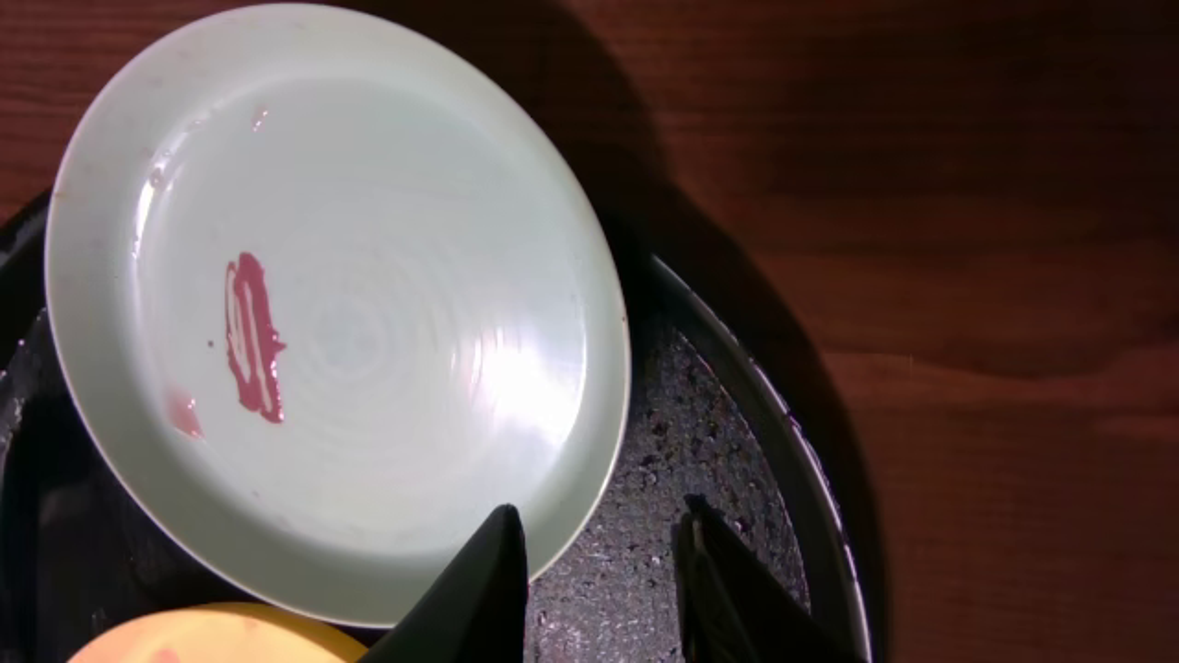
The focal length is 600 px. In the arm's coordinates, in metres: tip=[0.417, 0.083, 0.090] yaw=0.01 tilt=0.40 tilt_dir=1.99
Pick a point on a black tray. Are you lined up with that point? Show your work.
Black tray: at (739, 433)
Where the gripper would land: (626, 441)
Gap right in the picture ~ 0.033 m
Gap up in the picture ~ -0.003 m
Picture right, in the arm's axes = (cos(yaw), sin(yaw)) = (cos(0.01), sin(0.01)) = (1.000, 0.010)
Picture up, in the arm's axes = (-sin(yaw), cos(yaw)) = (-0.010, 1.000)
Move = gap right * picture right + gap up * picture up = 0.033 * (1.000, 0.010) + (-0.003) * (-0.010, 1.000) = (0.033, -0.003) m
Goal = tip + move = (0.417, 0.083) + (0.033, -0.003) = (0.450, 0.080) m
Length of the move = sqrt(0.033**2 + (-0.003)**2) = 0.033 m
Lined up (within 0.02 m)? 0.033 >= 0.02, so no
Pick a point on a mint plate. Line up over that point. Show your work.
Mint plate: at (350, 293)
Where the gripper would land: (626, 441)
Gap right in the picture ~ -0.088 m
Gap up in the picture ~ 0.039 m
Picture right, in the arm's axes = (cos(yaw), sin(yaw)) = (cos(0.01), sin(0.01)) = (1.000, 0.010)
Picture up, in the arm's axes = (-sin(yaw), cos(yaw)) = (-0.010, 1.000)
Move = gap right * picture right + gap up * picture up = -0.088 * (1.000, 0.010) + 0.039 * (-0.010, 1.000) = (-0.088, 0.038) m
Goal = tip + move = (0.417, 0.083) + (-0.088, 0.038) = (0.329, 0.121) m
Length of the move = sqrt((-0.088)**2 + 0.038**2) = 0.096 m
Lined up before the move (within 0.02 m)? 0.096 >= 0.02, so no
